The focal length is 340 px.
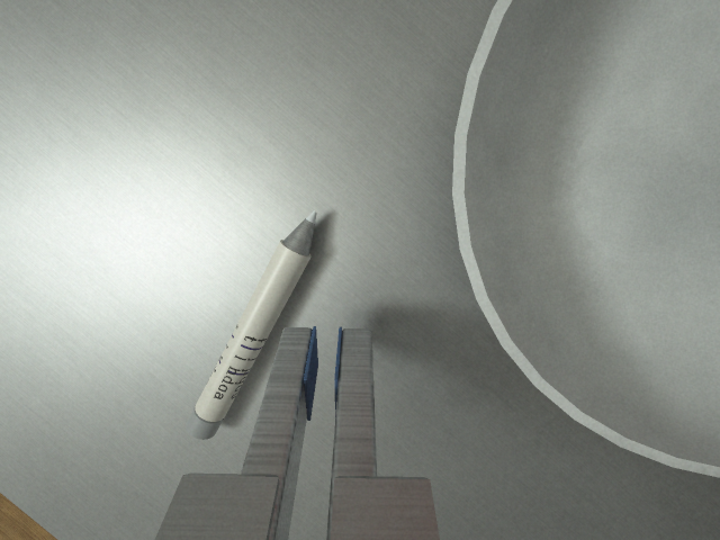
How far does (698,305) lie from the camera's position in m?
0.13

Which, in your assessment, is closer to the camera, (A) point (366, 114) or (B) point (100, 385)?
(A) point (366, 114)

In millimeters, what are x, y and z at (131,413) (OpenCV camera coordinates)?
(-113, 71, 169)

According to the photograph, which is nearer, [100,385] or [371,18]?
[371,18]

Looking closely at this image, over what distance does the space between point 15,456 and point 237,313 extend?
6.01 inches

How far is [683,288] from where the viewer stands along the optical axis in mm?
127

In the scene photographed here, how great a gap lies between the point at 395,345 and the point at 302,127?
99 mm

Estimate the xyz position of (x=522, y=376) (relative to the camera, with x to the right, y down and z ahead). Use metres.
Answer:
(0.069, 0.045, 0.144)

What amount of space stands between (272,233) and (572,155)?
12.0 cm

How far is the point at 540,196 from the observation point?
0.13 m

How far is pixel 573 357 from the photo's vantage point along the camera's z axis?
11.5cm

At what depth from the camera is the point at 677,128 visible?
0.12m

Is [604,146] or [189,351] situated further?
[189,351]

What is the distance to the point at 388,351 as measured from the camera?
0.15 metres

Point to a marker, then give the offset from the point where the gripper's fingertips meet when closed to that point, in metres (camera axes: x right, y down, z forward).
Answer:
(252, 330), offset (-0.033, -0.003, 0.017)

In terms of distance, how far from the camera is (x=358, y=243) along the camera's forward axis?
14.3 cm

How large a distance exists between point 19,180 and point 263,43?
12.9cm

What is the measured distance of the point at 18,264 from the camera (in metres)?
0.16
